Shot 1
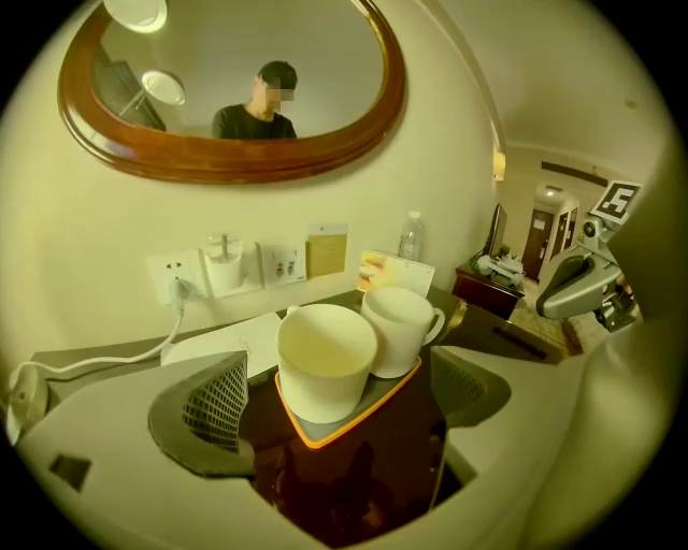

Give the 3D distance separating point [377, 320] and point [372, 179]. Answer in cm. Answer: Close to 34.9 centimeters.
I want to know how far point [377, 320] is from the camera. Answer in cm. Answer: Maybe 15.3 centimeters.
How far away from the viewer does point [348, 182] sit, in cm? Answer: 33.0 centimeters, roughly.
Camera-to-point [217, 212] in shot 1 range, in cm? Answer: It's roughly 21.4 centimeters from the lens.
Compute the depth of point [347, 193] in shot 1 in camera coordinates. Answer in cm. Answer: Point [347, 193] in shot 1 sits about 33.9 centimeters away.
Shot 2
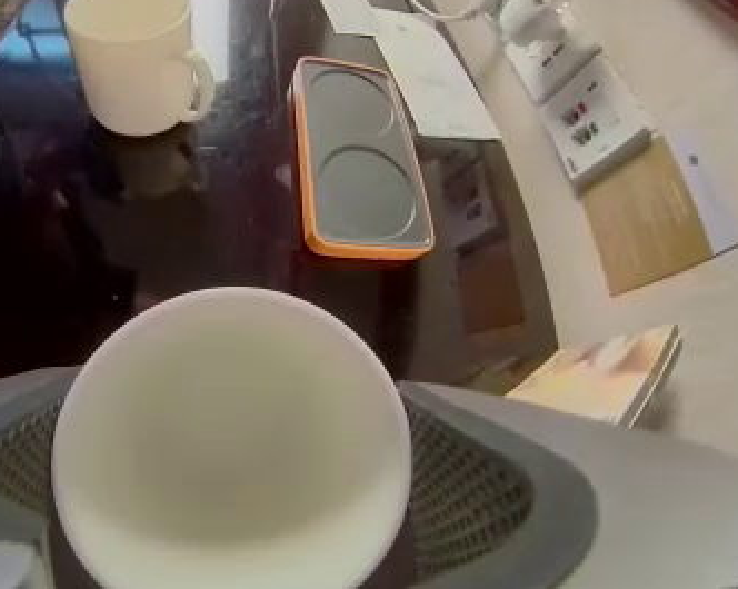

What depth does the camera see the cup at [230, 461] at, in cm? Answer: Close to 9.5 centimeters.
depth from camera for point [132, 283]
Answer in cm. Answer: Point [132, 283] sits about 17.1 centimeters away.
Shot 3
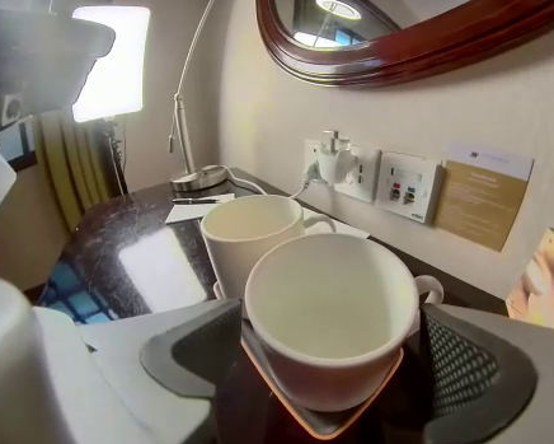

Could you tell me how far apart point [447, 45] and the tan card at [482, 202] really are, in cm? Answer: My estimate is 18.9 centimeters.
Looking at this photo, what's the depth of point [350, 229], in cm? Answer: 31.1 centimeters from the camera.
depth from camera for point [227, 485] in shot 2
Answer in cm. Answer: Point [227, 485] in shot 2 sits about 9.4 centimeters away.
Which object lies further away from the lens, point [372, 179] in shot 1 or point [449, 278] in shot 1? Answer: Point [449, 278] in shot 1 is the farther one.
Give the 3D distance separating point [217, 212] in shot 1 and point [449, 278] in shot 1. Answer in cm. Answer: Best guess: 121.3 centimeters.
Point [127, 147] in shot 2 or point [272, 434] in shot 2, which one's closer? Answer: That's point [272, 434] in shot 2.
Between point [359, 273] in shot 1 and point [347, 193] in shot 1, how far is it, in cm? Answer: The distance is about 20.3 centimeters.
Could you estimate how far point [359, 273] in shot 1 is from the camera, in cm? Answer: 43.1 centimeters from the camera.
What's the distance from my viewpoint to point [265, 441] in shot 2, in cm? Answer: Around 9.9 centimeters.
